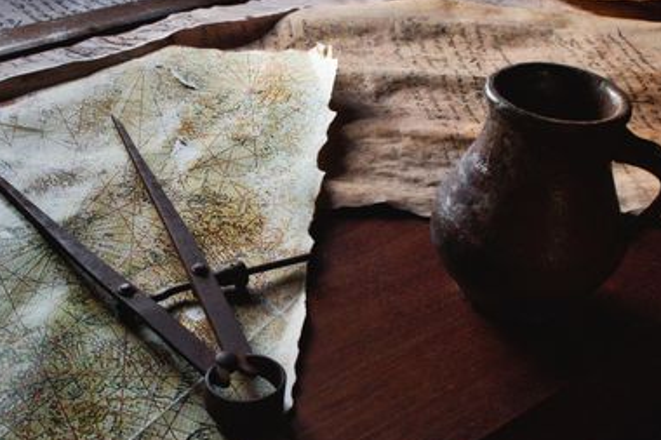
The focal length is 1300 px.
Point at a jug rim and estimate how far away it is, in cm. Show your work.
Position in the image: (578, 77)
Endpoints: (487, 82), (630, 105)
Size in the image = sqrt((630 - 487)**2 + (105 - 82)**2) = 145 px
Actual size ~ 7.0 cm
Distance from the camera = focal length * actual size / size in the image = 1300 * 7.0 / 145 = 62.8 cm
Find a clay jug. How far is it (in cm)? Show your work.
Position in the image: (543, 192)
Endpoints: (494, 312), (592, 73)
Size in the image = sqrt((592 - 494)**2 + (312 - 73)**2) = 258 px
Actual size ~ 12.4 cm
Distance from the camera = focal length * actual size / size in the image = 1300 * 12.4 / 258 = 62.5 cm
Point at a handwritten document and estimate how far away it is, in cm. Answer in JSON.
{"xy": [164, 33], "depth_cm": 88.5}
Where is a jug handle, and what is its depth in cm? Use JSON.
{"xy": [654, 167], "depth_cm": 62.6}
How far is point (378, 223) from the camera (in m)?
0.735
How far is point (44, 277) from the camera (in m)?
0.663
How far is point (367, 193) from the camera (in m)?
0.748
